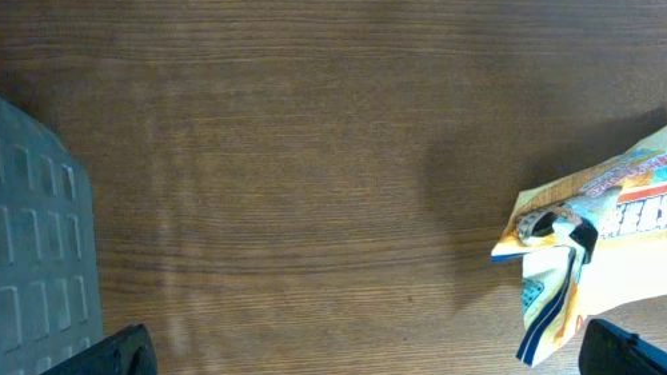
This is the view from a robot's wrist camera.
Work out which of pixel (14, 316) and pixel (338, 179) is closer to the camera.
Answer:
Pixel (14, 316).
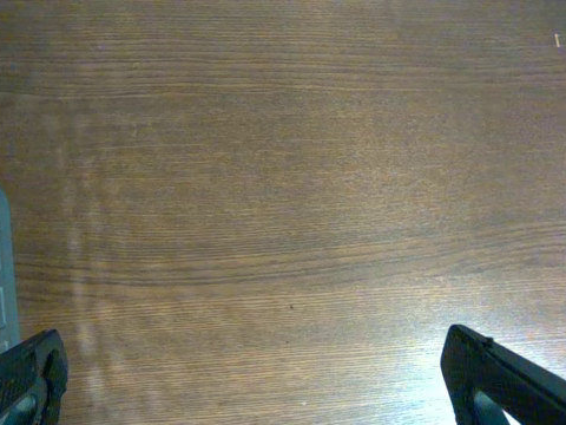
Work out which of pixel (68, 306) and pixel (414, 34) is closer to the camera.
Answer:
Pixel (68, 306).
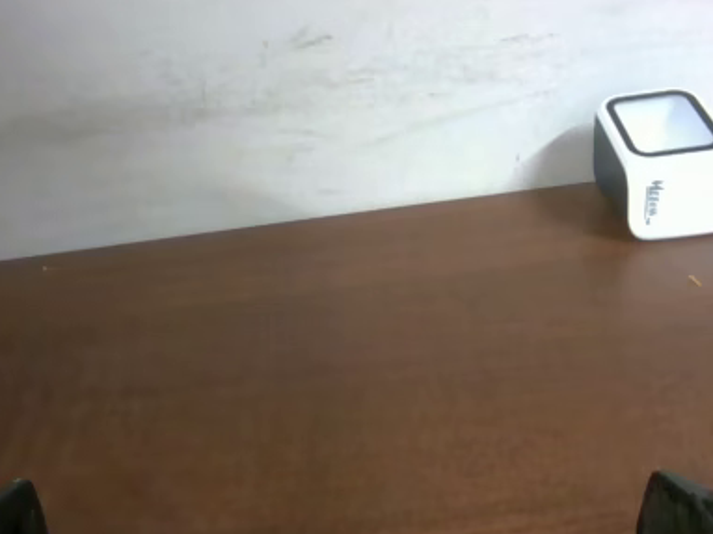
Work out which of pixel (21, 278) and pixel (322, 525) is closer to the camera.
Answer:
Pixel (322, 525).
